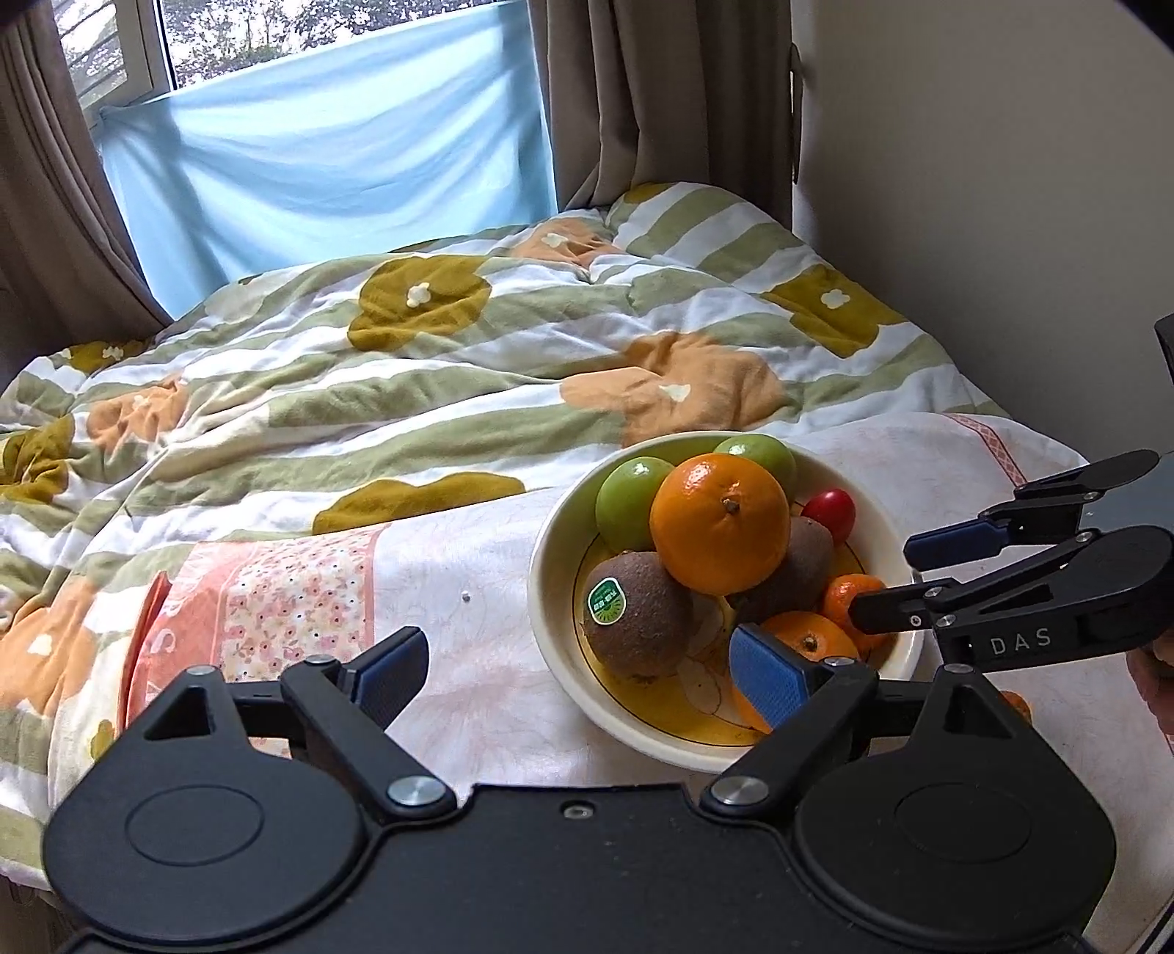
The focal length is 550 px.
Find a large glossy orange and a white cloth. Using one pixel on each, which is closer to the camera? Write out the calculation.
Large glossy orange: at (719, 521), depth ~ 21.3 cm
White cloth: at (491, 717), depth ~ 25.1 cm
Compare the depths: 21.3 < 25.1
Answer: large glossy orange
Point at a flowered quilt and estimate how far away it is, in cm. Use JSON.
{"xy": [450, 372], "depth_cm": 74.0}
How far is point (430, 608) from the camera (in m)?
0.296
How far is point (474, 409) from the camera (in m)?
0.674
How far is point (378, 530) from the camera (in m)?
0.353
